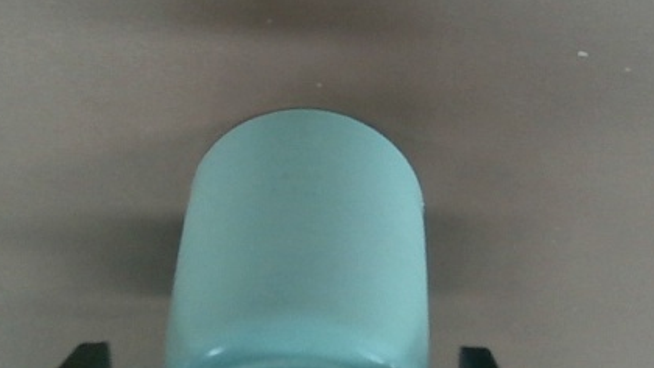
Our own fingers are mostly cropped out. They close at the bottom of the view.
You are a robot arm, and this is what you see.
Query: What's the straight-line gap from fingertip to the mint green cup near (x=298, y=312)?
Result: My estimate: 5.6 cm.
